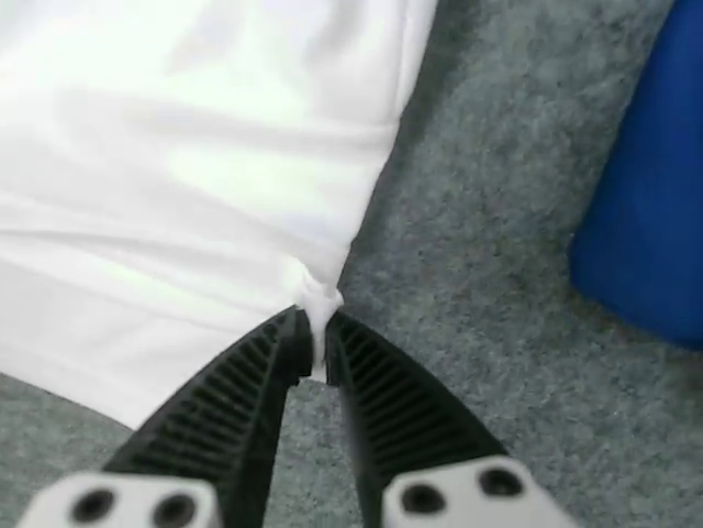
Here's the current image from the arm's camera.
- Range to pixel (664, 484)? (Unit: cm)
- 16.2 cm.
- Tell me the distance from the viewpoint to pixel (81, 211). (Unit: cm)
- 12.8 cm.
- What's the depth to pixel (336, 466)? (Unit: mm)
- 160 mm.
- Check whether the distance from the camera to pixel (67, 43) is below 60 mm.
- No.
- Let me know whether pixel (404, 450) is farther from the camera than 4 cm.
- Yes.
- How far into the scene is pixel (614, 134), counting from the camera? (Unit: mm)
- 119 mm.
